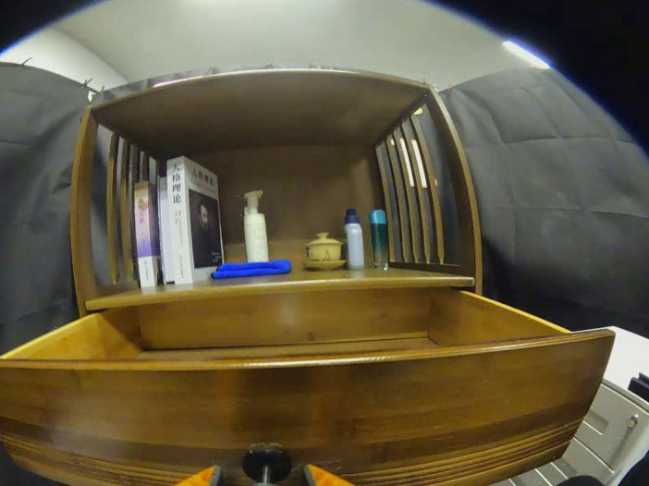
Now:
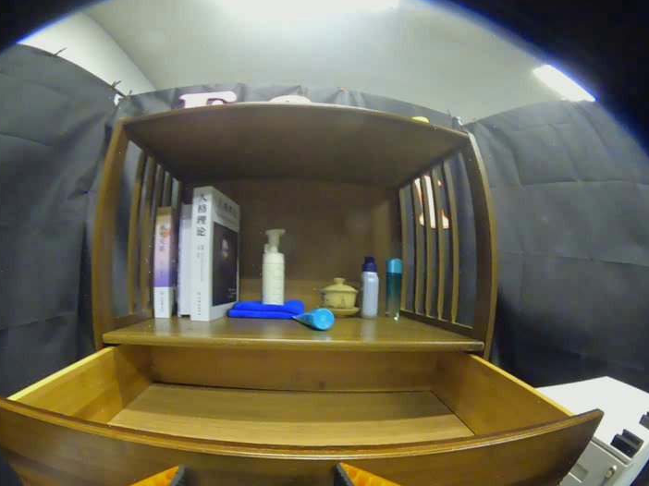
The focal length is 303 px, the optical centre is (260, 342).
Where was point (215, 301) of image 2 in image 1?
[198, 264]
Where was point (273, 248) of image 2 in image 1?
[252, 209]
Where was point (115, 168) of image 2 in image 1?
[86, 151]
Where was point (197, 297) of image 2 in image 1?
[179, 260]
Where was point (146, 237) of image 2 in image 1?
[125, 211]
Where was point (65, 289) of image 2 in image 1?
[58, 278]
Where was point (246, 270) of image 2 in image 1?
[229, 236]
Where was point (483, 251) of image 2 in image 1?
[459, 191]
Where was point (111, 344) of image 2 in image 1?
[95, 310]
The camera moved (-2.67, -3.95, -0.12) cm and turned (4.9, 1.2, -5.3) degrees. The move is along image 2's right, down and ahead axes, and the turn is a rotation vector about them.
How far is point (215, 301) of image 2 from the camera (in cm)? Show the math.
Match in image 1: (198, 264)
Lens distortion: too large to triangulate
Depth ≈ 52.7 cm
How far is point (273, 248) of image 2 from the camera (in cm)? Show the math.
Match in image 1: (252, 209)
Lens distortion: too large to triangulate
Depth ≈ 57.3 cm
